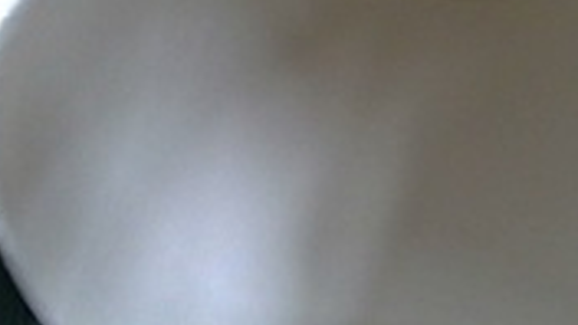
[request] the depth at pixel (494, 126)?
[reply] Its depth is about 10.8 centimeters.
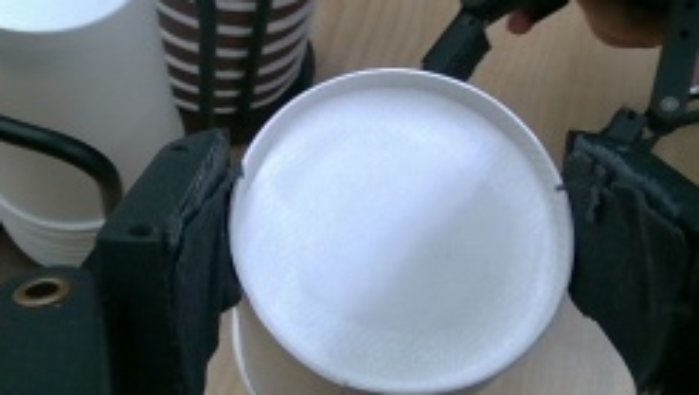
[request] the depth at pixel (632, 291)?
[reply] Its depth is about 8.8 centimeters.
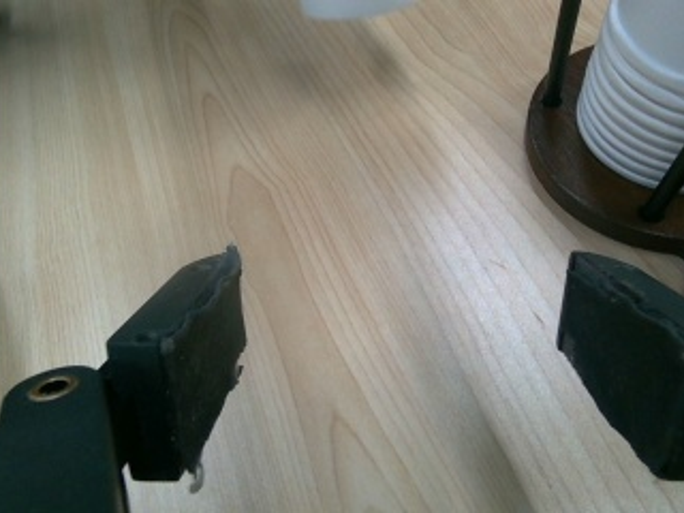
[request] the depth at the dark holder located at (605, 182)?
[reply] Its depth is about 17.0 centimeters.
